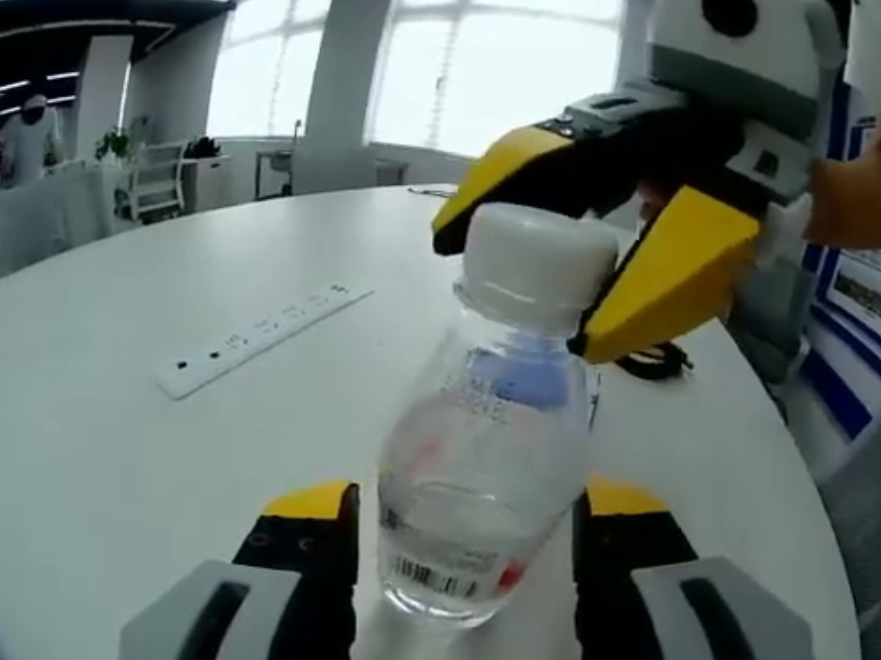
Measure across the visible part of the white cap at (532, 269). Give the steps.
Real size: about 2.8 cm
Edges: (465, 253), (600, 285)
Size in pixels = sqrt((600 - 465)^2 + (285 - 253)^2) = 139 px
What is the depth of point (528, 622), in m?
0.135
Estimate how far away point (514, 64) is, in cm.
206.0
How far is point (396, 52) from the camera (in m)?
2.269
